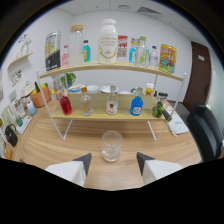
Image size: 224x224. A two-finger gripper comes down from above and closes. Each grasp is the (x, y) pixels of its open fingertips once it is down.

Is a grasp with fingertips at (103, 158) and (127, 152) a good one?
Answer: No

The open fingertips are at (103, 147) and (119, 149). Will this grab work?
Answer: No

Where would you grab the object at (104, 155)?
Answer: [[99, 141], [124, 143]]

